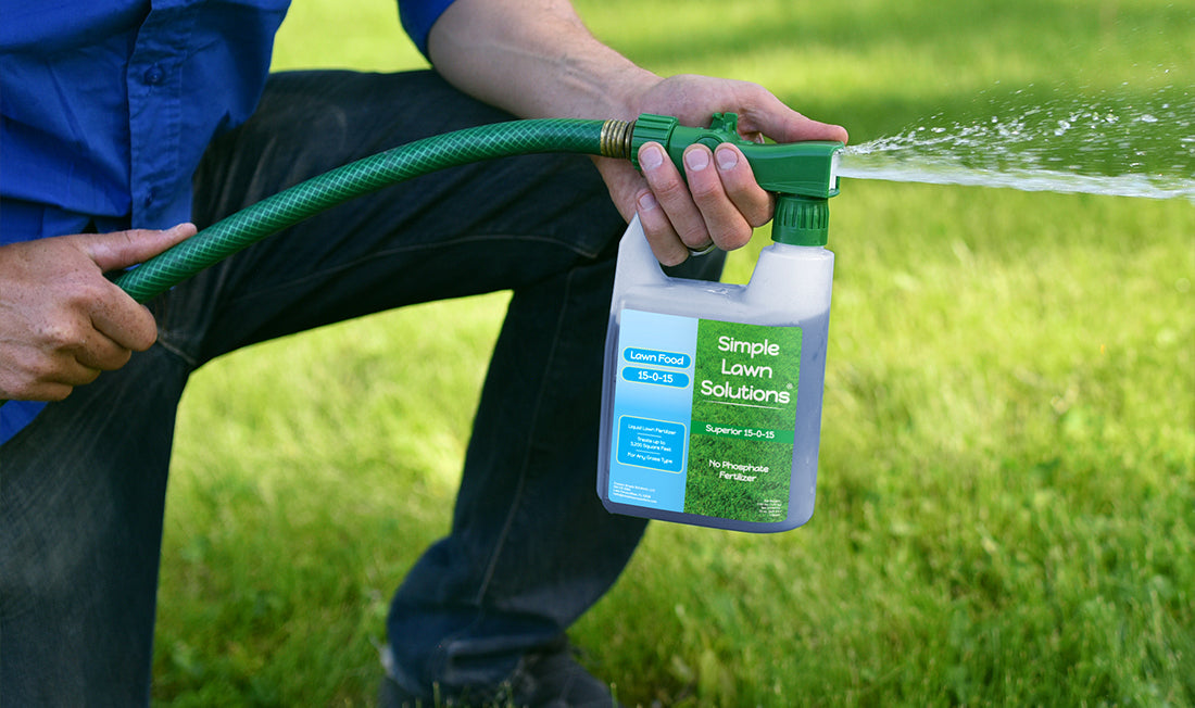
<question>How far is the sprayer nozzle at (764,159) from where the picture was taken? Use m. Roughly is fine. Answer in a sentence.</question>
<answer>From the viewpoint of this photo, the sprayer nozzle at (764,159) is 0.94 m away.</answer>
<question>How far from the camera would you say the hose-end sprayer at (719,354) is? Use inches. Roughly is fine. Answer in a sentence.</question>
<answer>The z-distance from the camera to the hose-end sprayer at (719,354) is 38 in.</answer>
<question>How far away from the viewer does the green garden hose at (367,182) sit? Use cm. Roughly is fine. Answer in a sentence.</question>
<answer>The green garden hose at (367,182) appears at a camera distance of 97 cm.</answer>
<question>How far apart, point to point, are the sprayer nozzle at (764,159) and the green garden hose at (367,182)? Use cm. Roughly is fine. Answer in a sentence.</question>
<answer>The actual distance between the sprayer nozzle at (764,159) and the green garden hose at (367,182) is close to 25 cm.</answer>
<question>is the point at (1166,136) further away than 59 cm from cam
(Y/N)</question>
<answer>Y</answer>
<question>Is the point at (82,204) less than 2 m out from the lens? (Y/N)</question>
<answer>Y</answer>
